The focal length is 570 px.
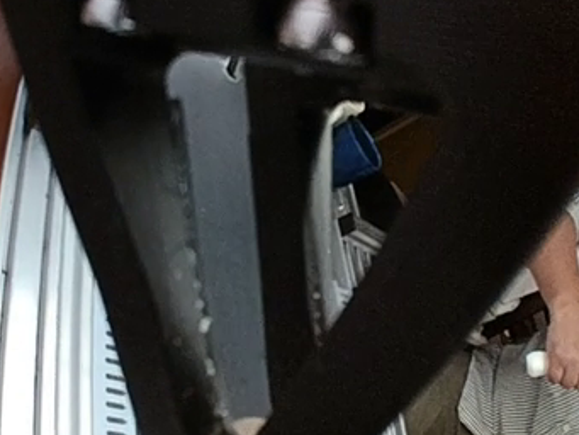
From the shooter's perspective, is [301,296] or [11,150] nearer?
[301,296]

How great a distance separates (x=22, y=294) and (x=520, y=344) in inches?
36.61

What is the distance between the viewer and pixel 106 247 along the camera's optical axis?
0.196 feet

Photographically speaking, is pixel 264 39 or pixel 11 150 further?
pixel 11 150

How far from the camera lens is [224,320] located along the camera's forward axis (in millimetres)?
536

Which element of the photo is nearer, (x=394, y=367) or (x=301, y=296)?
(x=394, y=367)

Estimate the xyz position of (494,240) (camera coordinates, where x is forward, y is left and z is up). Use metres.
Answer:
(0.038, -0.014, -0.002)

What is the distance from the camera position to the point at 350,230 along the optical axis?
812mm

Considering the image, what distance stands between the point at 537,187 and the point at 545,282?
0.86 metres

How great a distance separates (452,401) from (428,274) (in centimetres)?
95.5

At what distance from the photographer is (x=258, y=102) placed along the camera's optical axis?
0.329 feet

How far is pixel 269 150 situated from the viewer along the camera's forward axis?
0.10m

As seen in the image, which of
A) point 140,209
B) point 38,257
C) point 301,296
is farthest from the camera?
point 38,257

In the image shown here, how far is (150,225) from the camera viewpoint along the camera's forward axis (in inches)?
2.37

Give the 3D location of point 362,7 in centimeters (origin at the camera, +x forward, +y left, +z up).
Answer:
(3.7, -0.5, 1.4)

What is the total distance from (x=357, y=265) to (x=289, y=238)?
28.74 inches

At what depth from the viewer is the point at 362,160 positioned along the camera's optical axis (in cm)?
78.8

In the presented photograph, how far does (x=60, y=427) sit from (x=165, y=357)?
13.50 inches

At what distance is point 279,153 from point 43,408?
0.33 metres

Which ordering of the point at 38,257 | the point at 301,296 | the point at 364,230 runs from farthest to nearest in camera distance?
the point at 364,230 > the point at 38,257 > the point at 301,296

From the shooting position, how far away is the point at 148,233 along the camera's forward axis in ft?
0.20

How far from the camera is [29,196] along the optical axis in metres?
0.41

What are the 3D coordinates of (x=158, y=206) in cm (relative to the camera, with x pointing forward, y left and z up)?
(6.1, 1.4, 0.1)
